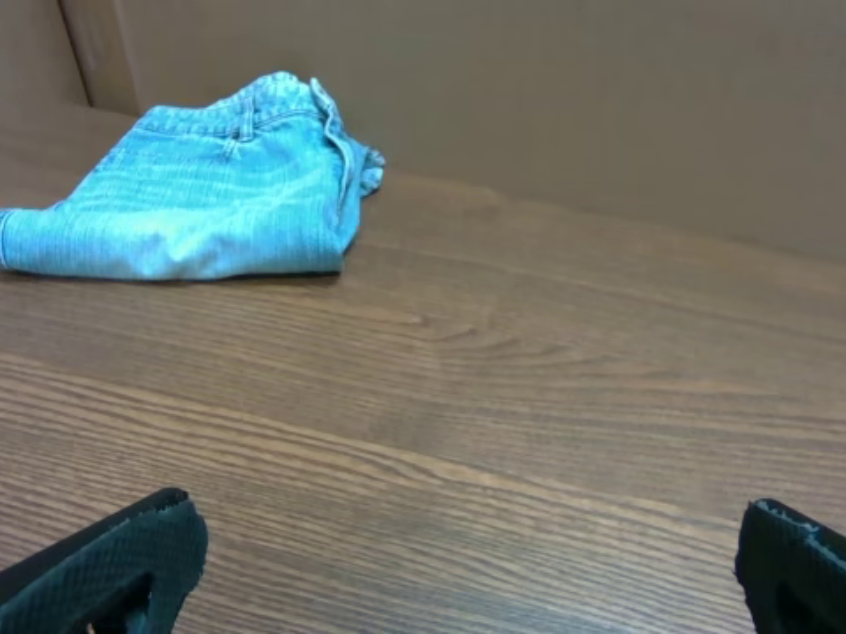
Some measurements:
1. How much space is there between your fingertips and the cloth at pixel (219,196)?
About 0.427 m.
